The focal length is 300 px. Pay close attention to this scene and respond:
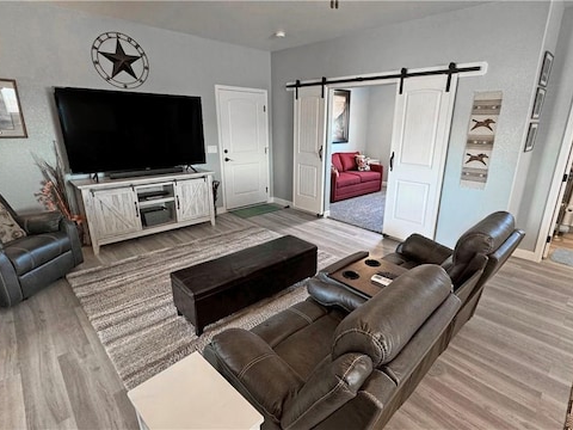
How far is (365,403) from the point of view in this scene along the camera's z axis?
0.88 meters

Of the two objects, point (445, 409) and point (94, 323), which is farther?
point (94, 323)

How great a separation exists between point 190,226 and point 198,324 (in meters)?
2.60

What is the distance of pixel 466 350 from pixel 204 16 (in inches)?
166

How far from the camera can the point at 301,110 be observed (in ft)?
16.1

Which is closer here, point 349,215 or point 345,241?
point 345,241

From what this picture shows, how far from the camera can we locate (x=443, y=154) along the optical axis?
134 inches

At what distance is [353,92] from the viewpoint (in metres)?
7.04

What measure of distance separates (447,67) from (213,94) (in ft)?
10.9

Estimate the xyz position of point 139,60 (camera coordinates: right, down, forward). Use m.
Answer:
(-1.90, -2.02, 4.05)

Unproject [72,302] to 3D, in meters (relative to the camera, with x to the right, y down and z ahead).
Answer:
(-1.84, 0.76, 2.73)

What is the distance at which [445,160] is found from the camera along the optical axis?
11.2 ft

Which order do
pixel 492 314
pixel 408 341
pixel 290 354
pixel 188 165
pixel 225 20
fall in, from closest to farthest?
pixel 408 341 < pixel 290 354 < pixel 492 314 < pixel 225 20 < pixel 188 165

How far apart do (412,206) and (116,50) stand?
4223 millimetres

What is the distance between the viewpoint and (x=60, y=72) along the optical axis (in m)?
3.60

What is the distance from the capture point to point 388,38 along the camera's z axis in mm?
3646

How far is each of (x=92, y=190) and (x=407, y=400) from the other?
12.0 feet

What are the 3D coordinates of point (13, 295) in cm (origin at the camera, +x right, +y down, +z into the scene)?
(-218, 65, 257)

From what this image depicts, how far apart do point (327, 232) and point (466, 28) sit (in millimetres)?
2900

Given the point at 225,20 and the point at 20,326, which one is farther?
the point at 225,20

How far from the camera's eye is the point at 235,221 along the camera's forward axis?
4855 mm

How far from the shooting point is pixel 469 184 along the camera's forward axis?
10.8 feet

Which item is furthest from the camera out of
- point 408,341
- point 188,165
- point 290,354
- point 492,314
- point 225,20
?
point 188,165
